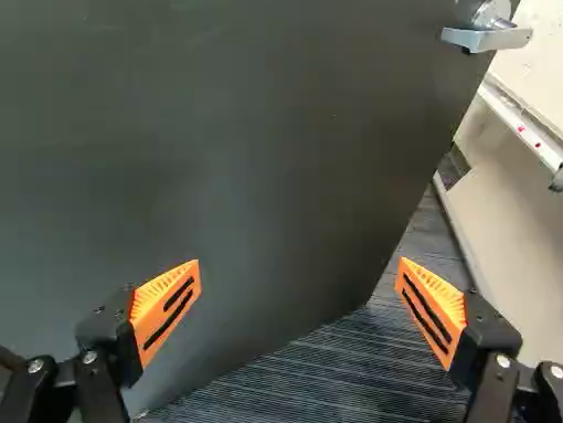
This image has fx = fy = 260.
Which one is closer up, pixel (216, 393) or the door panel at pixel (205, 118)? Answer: the door panel at pixel (205, 118)
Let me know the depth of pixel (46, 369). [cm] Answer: ~10.7 cm
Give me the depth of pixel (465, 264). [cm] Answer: ~128.3 cm
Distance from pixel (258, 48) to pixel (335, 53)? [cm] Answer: ~10.8 cm
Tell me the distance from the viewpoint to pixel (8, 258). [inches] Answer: ~13.7 in
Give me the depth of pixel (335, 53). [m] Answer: ~0.346 m
